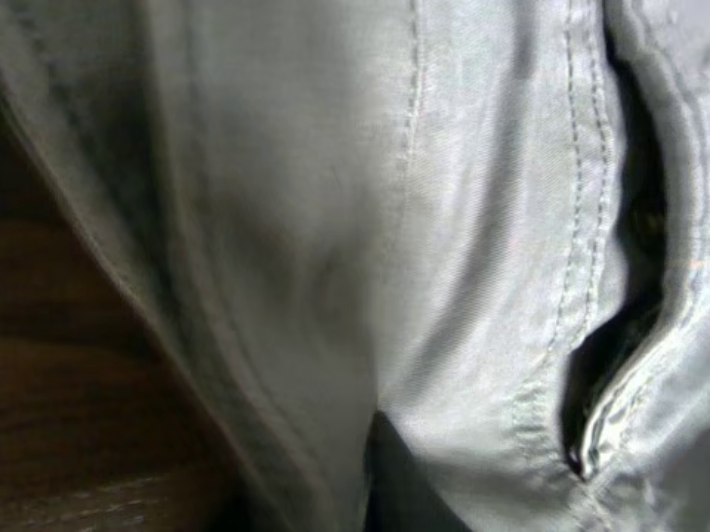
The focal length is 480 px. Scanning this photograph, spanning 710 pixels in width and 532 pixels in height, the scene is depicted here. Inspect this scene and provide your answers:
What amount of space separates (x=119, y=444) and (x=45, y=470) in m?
0.011

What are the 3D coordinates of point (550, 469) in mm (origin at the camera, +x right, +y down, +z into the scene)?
(58, 60, 143)

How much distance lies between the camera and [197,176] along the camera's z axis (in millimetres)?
78

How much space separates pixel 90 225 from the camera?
0.072 metres

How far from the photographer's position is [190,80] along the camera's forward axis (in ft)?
0.244

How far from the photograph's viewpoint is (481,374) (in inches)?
4.76

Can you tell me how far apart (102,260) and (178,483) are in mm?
42

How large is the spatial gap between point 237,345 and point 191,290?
0.042 feet

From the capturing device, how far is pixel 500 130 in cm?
11.3

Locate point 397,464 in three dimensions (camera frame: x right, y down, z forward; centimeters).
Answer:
(0.6, 2.9, 6.9)

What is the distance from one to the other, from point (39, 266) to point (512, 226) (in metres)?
0.099

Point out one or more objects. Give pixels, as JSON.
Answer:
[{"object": "grey cloth", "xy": [348, 194]}]

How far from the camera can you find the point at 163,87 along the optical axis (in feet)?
0.238

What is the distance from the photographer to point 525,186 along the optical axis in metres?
0.119

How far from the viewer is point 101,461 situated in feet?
0.252
